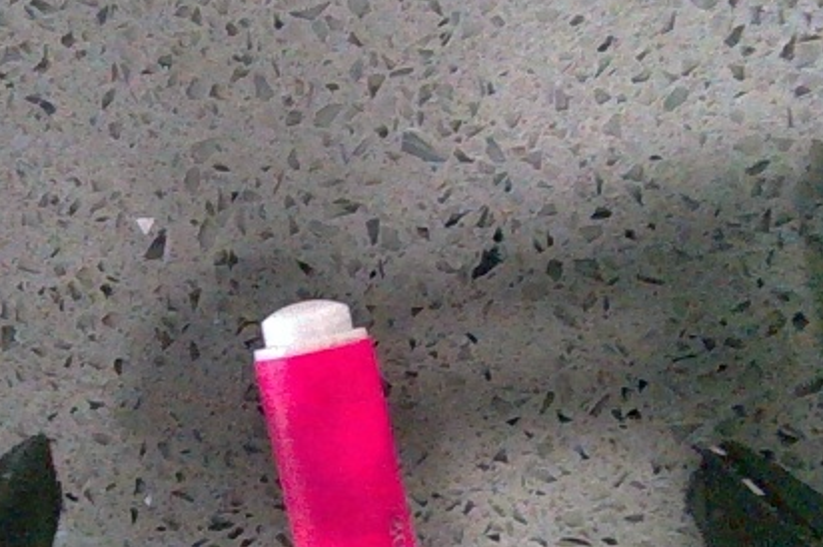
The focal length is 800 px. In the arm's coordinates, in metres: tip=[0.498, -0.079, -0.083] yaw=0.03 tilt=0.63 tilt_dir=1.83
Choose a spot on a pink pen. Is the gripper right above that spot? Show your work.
Pink pen: pixel (352, 536)
Where the gripper would land: (361, 460)
Error right in the image: about 0.000 m
Error up in the image: about -0.010 m
Image right, in the arm's axes = (cos(yaw), sin(yaw)) = (cos(0.03), sin(0.03)) = (1.000, 0.030)
Image up, in the arm's axes = (-sin(yaw), cos(yaw)) = (-0.030, 1.000)
Move = error right * image right + error up * image up = 0.000 * (1.000, 0.030) + (-0.010) * (-0.030, 1.000) = (0.000, -0.010) m
New position = tip + move = (0.498, -0.079) + (0.000, -0.010) = (0.498, -0.089) m
Length of the move = sqrt(0.000^2 + (-0.010)^2) = 0.010 m
Lined up (within 0.02 m)? 0.010 < 0.02, so yes
